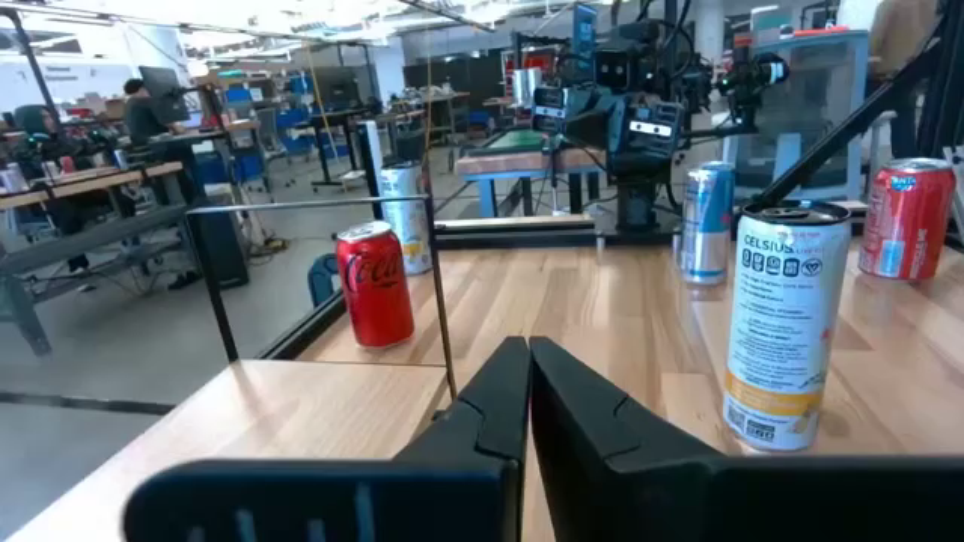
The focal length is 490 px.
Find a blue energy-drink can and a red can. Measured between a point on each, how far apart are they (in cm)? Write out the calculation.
Blue energy-drink can: at (708, 202), depth: about 53.7 cm
Red can: at (912, 190), depth: about 47.7 cm
Offset in the image plane: about 17.5 cm
Depth offset = 53.7 - 47.7 = 6.0 cm
Distance = sqrt(offset in the image plane^2 + depth offset^2) = sqrt(17.5^2 + 6.0^2) = 18.5 cm
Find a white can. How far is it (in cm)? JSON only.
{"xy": [794, 234], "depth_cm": 26.4}
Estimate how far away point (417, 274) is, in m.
0.71
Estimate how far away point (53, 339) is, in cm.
289.8
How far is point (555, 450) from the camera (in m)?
0.08
